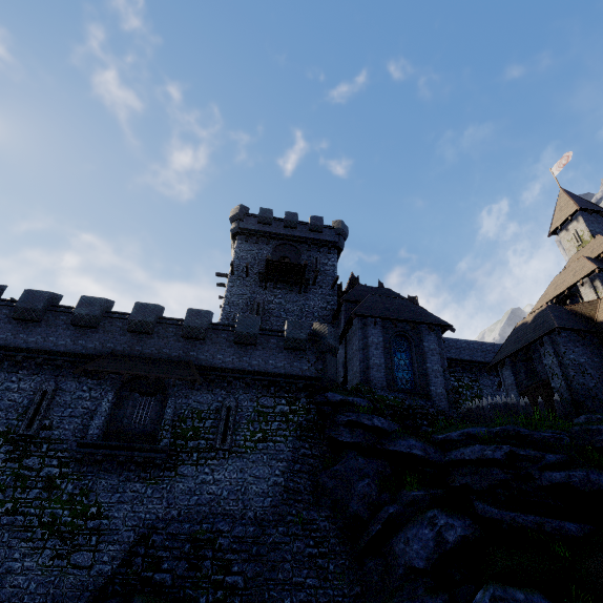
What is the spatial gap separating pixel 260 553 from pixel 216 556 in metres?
1.87

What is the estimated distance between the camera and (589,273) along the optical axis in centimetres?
2482

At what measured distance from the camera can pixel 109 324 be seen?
64.7ft

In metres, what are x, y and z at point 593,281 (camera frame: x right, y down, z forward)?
(22.17, -1.54, 24.95)

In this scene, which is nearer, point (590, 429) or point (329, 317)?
point (590, 429)

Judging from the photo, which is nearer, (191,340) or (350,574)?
(350,574)

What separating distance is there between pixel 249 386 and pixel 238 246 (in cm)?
1624

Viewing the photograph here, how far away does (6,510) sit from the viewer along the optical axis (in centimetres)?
1502

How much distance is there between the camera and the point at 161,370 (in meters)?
18.2

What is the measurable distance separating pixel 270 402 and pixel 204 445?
13.1ft

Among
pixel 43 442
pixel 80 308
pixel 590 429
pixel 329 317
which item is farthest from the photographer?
pixel 329 317

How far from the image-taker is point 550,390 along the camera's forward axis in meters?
20.5

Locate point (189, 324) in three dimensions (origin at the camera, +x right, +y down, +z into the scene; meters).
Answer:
(-6.52, 1.34, 19.83)

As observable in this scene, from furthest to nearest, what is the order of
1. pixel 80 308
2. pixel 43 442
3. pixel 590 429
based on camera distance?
1. pixel 80 308
2. pixel 43 442
3. pixel 590 429

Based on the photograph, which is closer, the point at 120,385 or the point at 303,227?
the point at 120,385

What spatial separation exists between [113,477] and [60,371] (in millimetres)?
6447

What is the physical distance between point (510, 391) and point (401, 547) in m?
15.2

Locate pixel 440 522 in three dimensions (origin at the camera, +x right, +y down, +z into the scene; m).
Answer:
(5.58, 8.86, 13.24)

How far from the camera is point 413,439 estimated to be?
55.2 ft

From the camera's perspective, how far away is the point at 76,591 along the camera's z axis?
13.9 metres

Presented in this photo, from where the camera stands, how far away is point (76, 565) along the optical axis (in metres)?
14.3

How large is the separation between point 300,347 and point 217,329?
16.8 ft

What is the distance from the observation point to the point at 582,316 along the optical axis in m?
22.4
